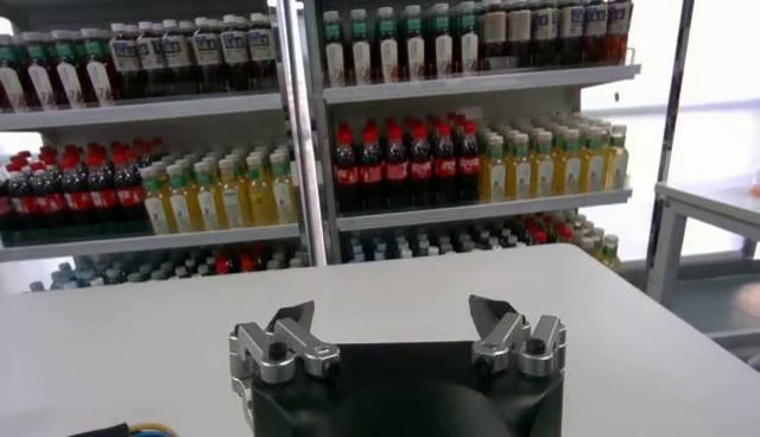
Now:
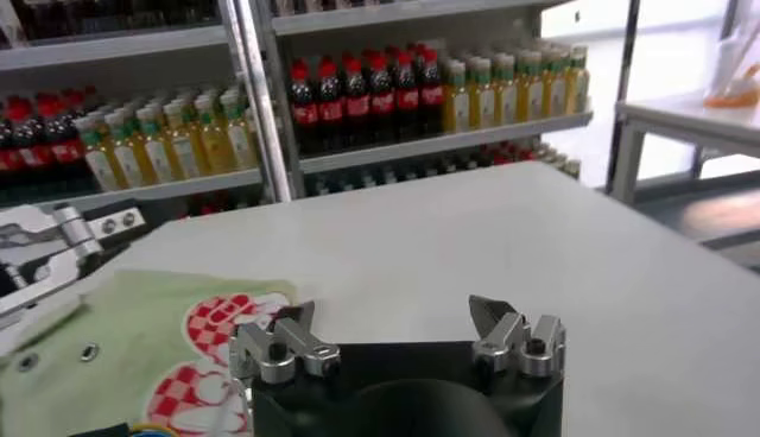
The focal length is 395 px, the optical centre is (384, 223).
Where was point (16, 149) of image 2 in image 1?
[88, 191]
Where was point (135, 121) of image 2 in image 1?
[192, 173]
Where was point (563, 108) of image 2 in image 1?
[601, 184]
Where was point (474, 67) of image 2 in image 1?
[512, 140]
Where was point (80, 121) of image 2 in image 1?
[144, 170]
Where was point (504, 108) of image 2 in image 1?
[540, 181]
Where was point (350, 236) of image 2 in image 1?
[379, 311]
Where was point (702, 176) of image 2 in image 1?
[755, 256]
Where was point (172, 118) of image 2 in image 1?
[225, 171]
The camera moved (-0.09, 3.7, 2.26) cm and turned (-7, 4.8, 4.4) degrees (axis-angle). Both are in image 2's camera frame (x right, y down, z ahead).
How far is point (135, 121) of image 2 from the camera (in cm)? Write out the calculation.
Match in image 1: (192, 173)
Lens distortion: small
Corrected for the turn = (192, 173) rotated by (7, -4.8, -4.4) degrees = (139, 137)
Shift in y = 137 - 121 = 16 px
Pixels from centre = 137 - 223 = -86 px
Depth = (focal length × move down - pixels from centre × move ahead) / shift = (395 × 3.7 - (-86) × 2.26) / 16 = (1461.5 - (-194.36)) / 16 = 1655.86 / 16 = 103.5 cm
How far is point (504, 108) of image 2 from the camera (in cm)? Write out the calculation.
Match in image 1: (540, 181)
Lens distortion: small
Corrected for the turn = (540, 181) rotated by (7, -4.8, -4.4) degrees = (500, 123)
Shift in y = 123 - 108 = 15 px
Pixels from centre = 123 - 223 = -100 px
Depth = (focal length × move down - pixels from centre × move ahead) / shift = (395 × 3.7 - (-100) × 2.26) / 15 = (1461.5 - (-226)) / 15 = 1687.5 / 15 = 112.5 cm
